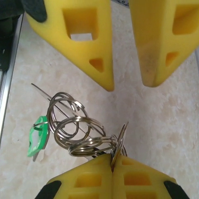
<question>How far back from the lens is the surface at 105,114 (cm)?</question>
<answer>45.0 cm</answer>
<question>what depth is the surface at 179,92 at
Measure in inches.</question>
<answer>23.9 in</answer>
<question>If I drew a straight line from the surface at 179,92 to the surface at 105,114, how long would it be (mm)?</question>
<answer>337 mm</answer>
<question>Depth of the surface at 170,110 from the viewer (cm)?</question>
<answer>55.9 cm</answer>
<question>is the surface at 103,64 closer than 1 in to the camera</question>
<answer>No</answer>
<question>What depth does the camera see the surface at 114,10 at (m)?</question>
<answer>0.577 m</answer>
